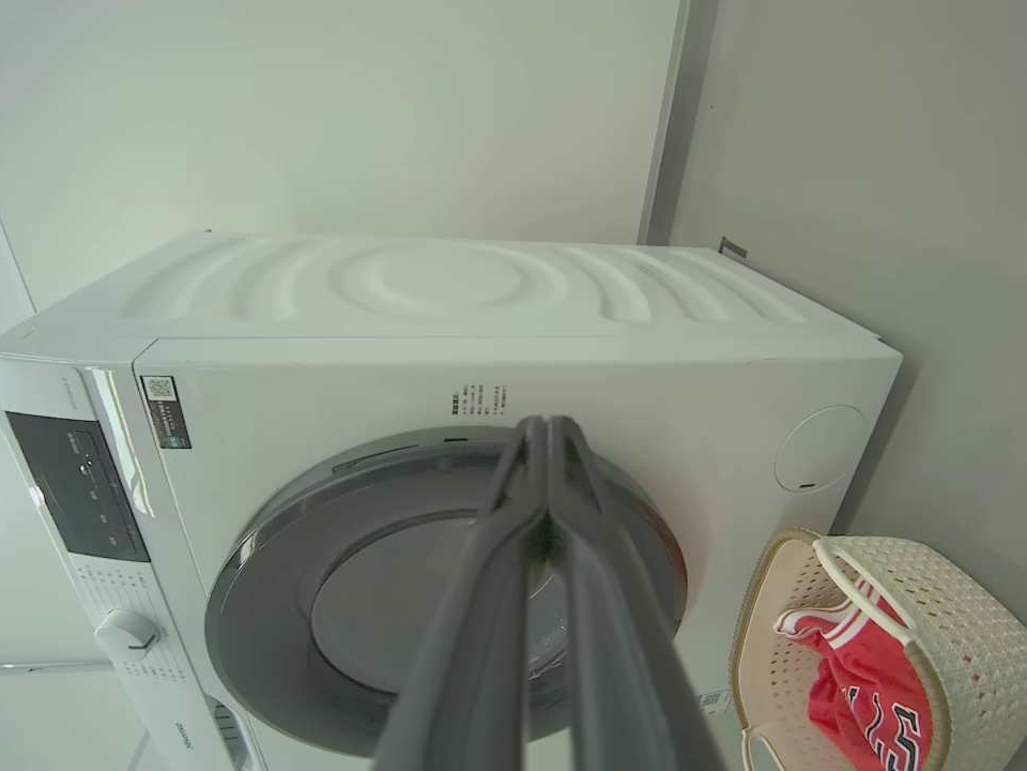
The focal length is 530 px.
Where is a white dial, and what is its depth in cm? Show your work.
Pixel: (126, 633)
Opposite edges: (104, 618), (148, 652)
Span in pixels = √((148 - 104)² + (652 - 618)²) = 56 px
Actual span ≈ 5.2 cm
Distance from the camera = focal length · actual span / span in pixels = 530 · 5.2 / 56 = 49.2 cm
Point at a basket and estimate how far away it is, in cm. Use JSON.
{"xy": [972, 651], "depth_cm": 37.7}
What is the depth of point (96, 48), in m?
0.749
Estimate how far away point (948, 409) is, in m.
0.475
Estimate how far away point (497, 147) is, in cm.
88.2
